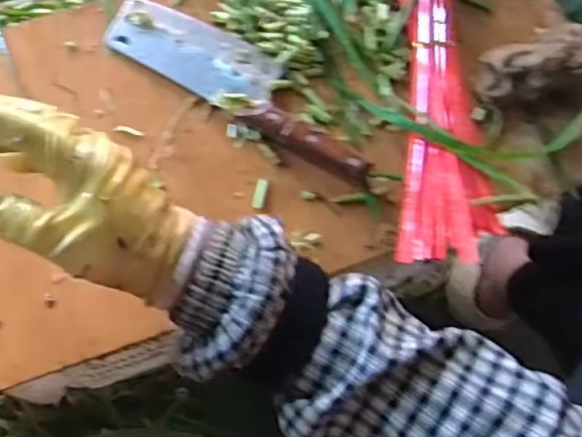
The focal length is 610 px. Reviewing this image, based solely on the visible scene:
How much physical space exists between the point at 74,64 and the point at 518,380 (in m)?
0.451

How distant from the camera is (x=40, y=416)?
2.582 feet

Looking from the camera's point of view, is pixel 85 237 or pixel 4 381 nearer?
pixel 85 237

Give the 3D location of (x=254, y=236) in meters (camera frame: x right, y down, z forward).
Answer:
(-0.022, 0.009, 0.331)

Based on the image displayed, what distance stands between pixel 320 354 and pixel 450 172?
29.3 centimetres

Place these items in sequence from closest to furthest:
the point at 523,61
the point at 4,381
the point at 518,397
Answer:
the point at 518,397 → the point at 4,381 → the point at 523,61

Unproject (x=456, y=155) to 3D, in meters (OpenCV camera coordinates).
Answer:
(0.135, -0.055, 0.559)

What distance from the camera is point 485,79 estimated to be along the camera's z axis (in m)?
0.593

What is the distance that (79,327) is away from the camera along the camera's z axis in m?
0.494

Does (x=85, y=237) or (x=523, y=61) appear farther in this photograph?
(x=523, y=61)

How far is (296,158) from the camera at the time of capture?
55.2 cm

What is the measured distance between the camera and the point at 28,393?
0.715 metres

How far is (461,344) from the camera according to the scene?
0.335m

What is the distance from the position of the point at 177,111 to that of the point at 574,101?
35.2 centimetres

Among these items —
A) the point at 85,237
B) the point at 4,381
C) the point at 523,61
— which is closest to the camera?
the point at 85,237

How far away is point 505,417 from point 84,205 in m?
0.221

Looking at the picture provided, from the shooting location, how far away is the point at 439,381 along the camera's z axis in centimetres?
31.9

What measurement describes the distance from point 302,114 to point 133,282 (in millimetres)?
314

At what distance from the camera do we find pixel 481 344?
1.124 ft

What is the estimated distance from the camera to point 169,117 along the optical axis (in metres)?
0.558

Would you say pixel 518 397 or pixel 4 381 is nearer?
pixel 518 397

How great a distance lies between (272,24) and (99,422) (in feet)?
1.806

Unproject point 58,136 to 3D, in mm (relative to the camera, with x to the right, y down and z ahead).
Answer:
(-118, -41, 291)
